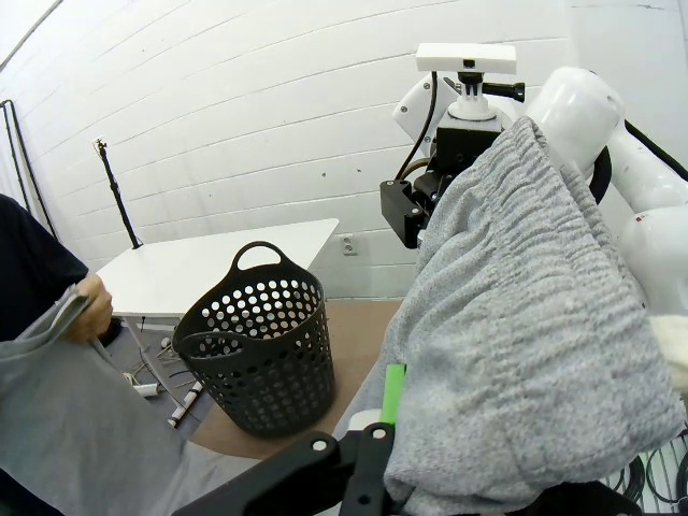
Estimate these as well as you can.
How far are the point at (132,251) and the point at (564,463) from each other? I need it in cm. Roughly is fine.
192 cm.
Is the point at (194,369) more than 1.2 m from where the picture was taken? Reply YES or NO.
NO.
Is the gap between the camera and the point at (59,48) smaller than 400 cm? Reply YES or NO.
YES.
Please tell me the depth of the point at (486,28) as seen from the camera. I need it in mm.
1274 mm.
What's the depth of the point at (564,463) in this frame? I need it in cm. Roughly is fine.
6 cm.
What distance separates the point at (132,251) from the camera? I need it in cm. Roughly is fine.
167 cm.
